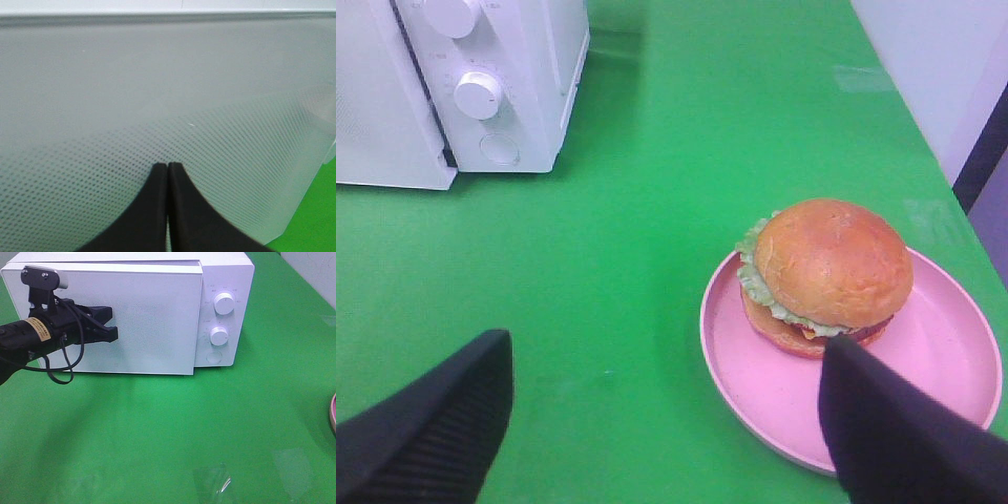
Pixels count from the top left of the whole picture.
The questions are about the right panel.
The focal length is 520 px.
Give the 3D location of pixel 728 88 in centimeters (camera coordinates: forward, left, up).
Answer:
(64.4, -6.7, 17.7)

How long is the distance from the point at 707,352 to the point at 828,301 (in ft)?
0.301

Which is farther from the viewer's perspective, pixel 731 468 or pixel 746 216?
pixel 746 216

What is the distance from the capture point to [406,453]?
7.3cm

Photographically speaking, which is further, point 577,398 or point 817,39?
point 817,39

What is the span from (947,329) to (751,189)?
0.212 m

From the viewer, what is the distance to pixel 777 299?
1.175 feet

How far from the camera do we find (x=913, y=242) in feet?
1.567

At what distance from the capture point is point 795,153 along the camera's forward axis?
560 mm

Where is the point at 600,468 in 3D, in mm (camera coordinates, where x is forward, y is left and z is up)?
(340, 47, -151)

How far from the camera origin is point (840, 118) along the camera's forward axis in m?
0.605

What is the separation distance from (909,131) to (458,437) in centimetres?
60.2

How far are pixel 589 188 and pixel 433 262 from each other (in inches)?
6.08

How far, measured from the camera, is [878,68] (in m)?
0.677

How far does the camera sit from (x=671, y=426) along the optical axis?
0.358 meters

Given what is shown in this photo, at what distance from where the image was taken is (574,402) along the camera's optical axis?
1.212ft
